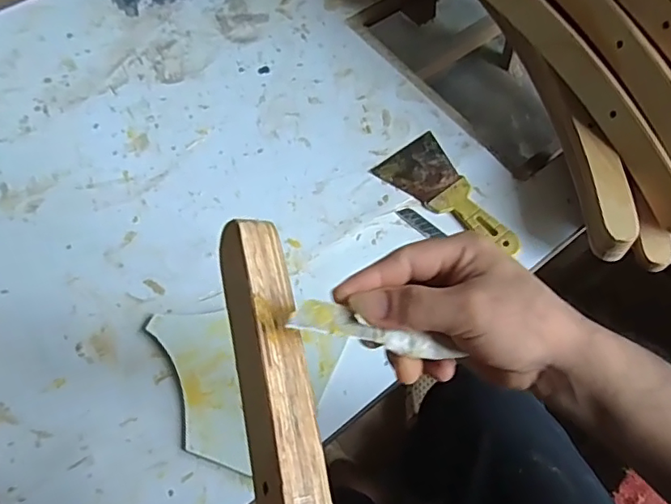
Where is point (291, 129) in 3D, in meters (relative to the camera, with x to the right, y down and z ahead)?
(-0.051, -0.157, 0.727)

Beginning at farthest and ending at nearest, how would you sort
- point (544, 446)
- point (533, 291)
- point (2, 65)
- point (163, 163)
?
point (2, 65) > point (163, 163) > point (544, 446) > point (533, 291)

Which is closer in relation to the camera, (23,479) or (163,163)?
(23,479)

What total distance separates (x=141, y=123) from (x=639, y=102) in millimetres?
604

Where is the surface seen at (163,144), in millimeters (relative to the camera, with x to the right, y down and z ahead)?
(-207, -132, 732)

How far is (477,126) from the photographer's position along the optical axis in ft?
5.851

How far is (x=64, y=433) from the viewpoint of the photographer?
567 mm

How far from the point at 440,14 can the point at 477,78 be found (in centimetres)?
23.4

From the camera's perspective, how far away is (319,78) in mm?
766

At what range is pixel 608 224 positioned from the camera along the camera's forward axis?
0.536m

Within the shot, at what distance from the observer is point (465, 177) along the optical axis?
66.8cm

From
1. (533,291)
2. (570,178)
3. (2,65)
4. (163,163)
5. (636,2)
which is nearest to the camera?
(533,291)

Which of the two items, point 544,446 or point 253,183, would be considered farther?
point 253,183

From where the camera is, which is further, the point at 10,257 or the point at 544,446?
the point at 10,257

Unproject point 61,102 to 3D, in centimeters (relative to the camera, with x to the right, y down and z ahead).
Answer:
(-34.1, -18.8, 77.6)

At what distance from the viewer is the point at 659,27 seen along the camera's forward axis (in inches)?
21.19

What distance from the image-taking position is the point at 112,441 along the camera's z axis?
0.558 metres

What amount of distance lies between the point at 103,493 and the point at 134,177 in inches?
14.10

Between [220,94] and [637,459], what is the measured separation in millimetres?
664

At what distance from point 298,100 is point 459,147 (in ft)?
0.734

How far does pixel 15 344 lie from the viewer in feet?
2.033

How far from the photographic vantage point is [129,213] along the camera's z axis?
0.683 metres

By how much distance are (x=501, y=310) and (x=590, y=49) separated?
45.7 centimetres
